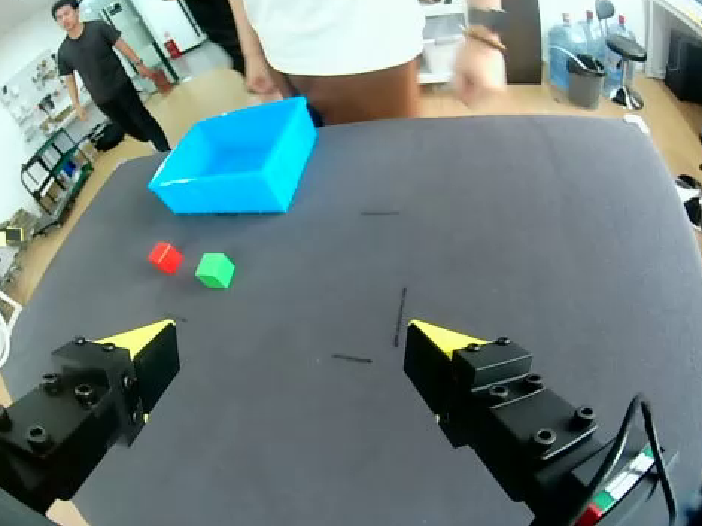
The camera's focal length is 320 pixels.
Prompt: The surface at column 339, row 289 is less than 20 centimeters from camera, true?
Response: No.

Prompt: Find the depth of the surface at column 207, row 386. Use a full sentence.
Response: The surface at column 207, row 386 appears at a camera distance of 28.5 centimeters.

Prompt: Say how much deeper the surface at column 163, row 233 sits than the surface at column 356, row 201. Use a full sentence.
Response: Depth-wise, the surface at column 163, row 233 exceeds the surface at column 356, row 201 by 7.1 centimeters.

Prompt: Which is closer to where the photo was taken from, the surface at column 570, row 221 or the surface at column 142, row 189? Use a full sentence.
Response: Of the two, the surface at column 570, row 221 and the surface at column 142, row 189, the one nearest the camera is the surface at column 570, row 221.

Prompt: Is the surface at column 88, row 188 less than 500 centimeters from the camera?
Response: Yes.

